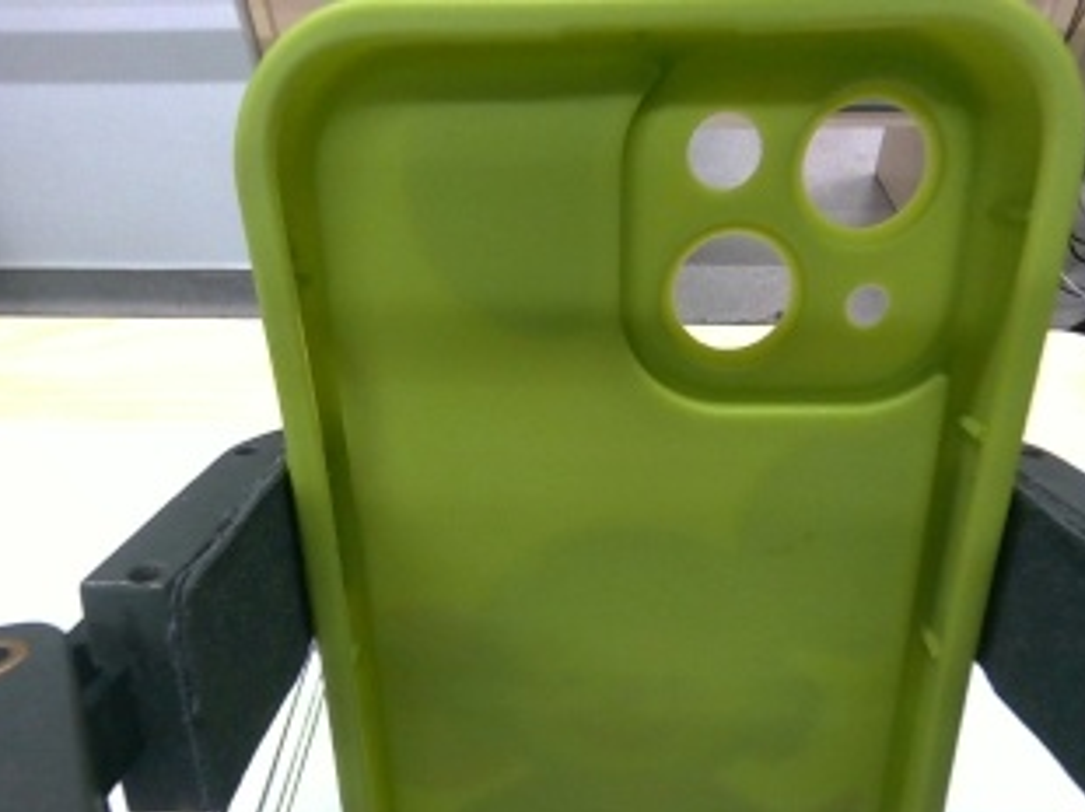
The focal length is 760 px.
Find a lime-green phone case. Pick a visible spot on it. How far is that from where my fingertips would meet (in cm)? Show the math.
Where the fingertips would meet: pixel (618, 463), depth ≈ 11.2 cm
Lime-green phone case: pixel (649, 533), depth ≈ 8.4 cm
Forward = object depth − fingertip depth = 8.4 − 11.2 = -2.8 cm
Right of the fingertips ≈ 0.1 cm
Down from the fingertips ≈ 0.6 cm
Distance = √(forward² + right² + down²) = √((-2.8)² + 0.1² + 0.6²) = 2.9 cm
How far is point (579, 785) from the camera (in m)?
0.096
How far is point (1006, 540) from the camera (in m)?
0.079
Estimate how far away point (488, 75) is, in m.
0.069
